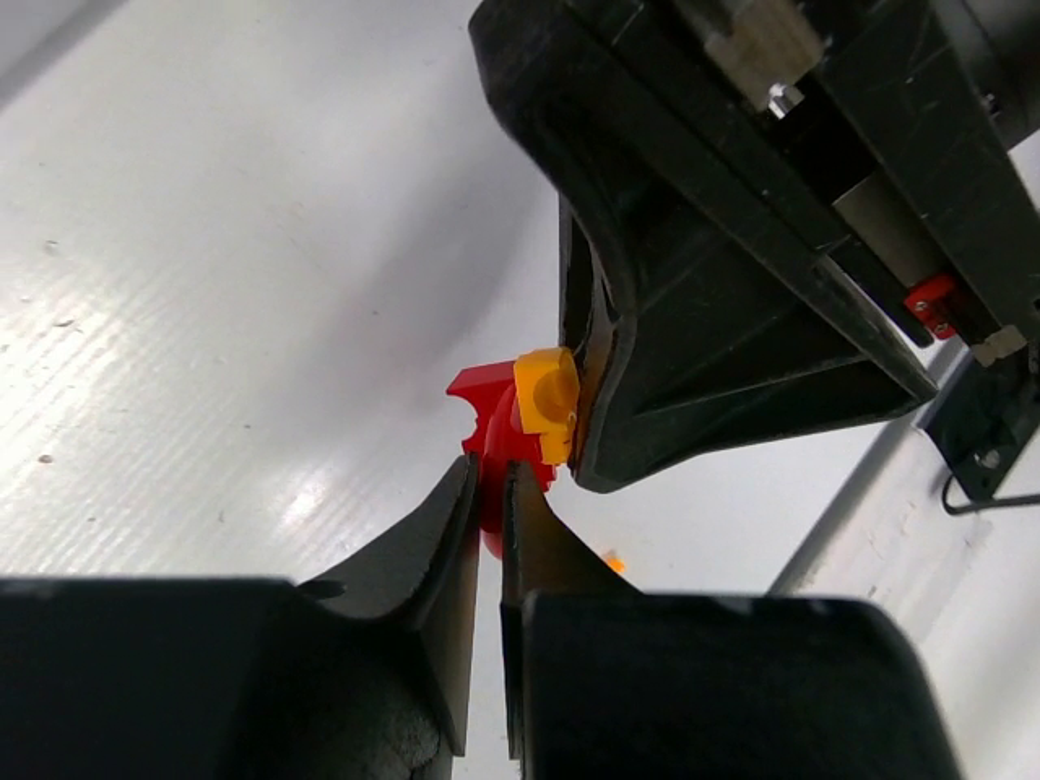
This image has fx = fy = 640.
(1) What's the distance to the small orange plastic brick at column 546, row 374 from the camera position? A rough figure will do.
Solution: 0.13 metres
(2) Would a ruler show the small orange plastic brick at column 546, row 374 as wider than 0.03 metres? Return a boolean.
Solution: False
